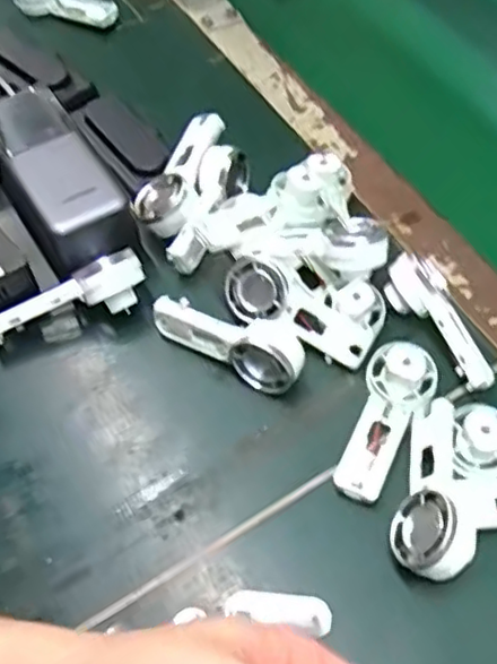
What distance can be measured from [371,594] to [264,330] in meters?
0.148

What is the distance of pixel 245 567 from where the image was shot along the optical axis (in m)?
0.370

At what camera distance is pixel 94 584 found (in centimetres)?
37.0

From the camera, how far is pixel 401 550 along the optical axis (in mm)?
356

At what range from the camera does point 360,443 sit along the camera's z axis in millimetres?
396

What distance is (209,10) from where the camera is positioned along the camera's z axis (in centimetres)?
61.9

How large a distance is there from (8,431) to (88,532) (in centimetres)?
7.9

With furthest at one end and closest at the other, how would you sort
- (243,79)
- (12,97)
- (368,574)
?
(243,79)
(12,97)
(368,574)

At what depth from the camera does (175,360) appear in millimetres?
437

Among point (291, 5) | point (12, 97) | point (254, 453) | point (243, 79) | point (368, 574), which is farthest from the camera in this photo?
point (291, 5)

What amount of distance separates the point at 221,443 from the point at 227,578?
0.237 ft

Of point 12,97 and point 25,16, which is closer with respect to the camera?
point 12,97

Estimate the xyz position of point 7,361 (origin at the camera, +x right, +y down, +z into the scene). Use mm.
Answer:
(-141, 17, 441)

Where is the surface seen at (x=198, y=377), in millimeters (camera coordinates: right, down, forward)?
(-29, 26, 430)

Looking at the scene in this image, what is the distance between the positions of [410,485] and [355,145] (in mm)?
280

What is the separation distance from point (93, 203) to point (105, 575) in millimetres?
212

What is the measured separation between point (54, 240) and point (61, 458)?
127 millimetres

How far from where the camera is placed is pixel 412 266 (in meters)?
0.428

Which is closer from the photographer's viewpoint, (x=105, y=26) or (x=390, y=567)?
(x=390, y=567)

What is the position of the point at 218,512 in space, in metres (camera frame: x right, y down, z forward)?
(-0.015, 0.094, 0.384)

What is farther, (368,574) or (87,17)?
(87,17)

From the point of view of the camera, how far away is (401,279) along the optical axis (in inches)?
16.96

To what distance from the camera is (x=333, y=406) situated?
41.3cm
